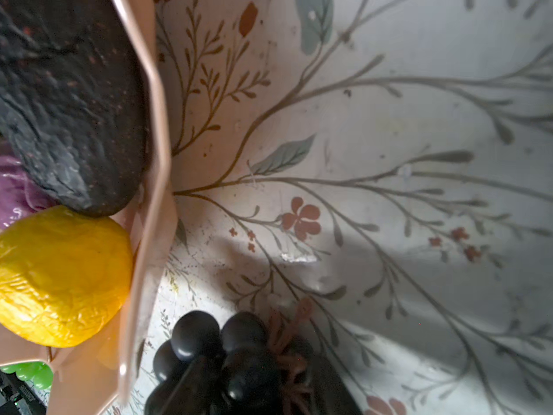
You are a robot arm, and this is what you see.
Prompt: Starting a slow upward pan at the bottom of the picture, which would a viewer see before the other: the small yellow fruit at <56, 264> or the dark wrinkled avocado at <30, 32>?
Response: The small yellow fruit.

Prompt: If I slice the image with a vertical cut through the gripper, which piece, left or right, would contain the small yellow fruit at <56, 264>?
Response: Left.

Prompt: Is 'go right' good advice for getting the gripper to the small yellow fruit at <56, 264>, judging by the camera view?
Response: No.

